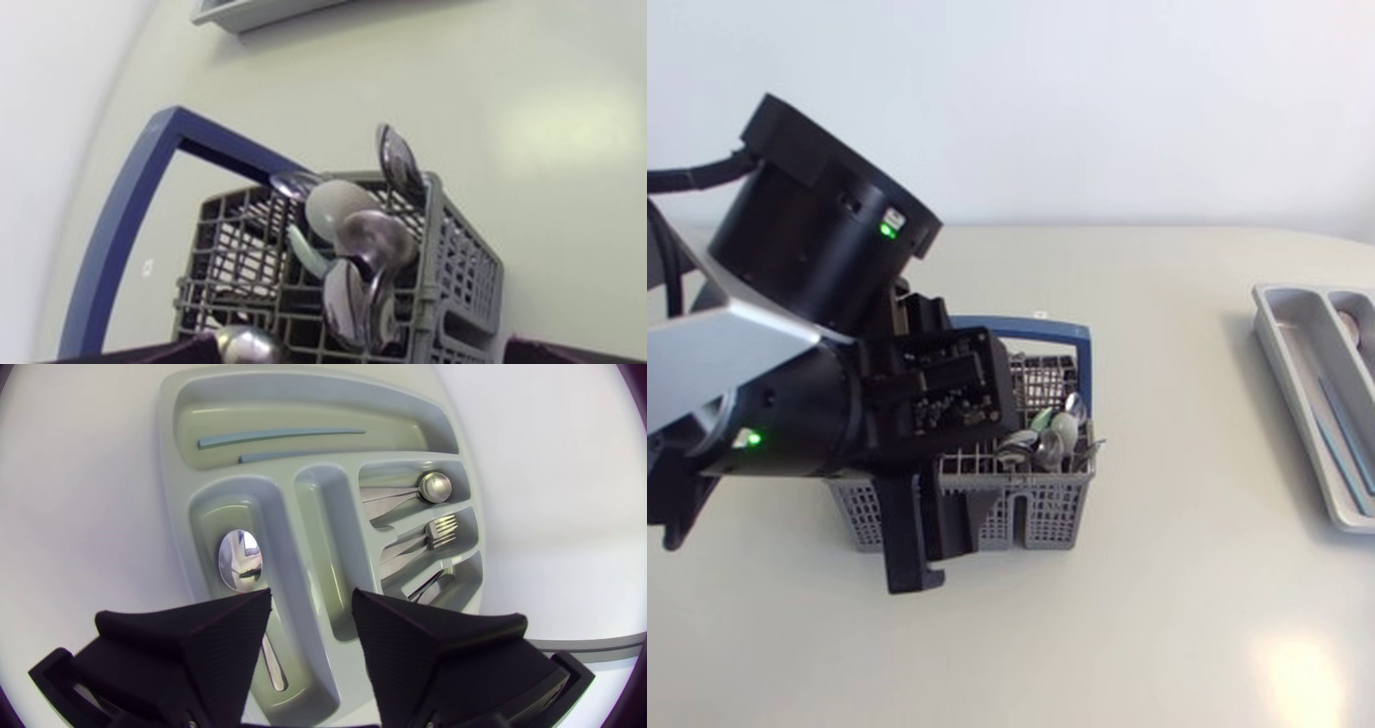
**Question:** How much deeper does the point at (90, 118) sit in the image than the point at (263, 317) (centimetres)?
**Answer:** 51.5 centimetres

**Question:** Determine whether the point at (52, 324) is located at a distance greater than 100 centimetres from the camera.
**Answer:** no

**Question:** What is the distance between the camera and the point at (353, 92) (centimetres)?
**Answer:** 42.6 centimetres

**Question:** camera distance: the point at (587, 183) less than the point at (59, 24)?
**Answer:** yes

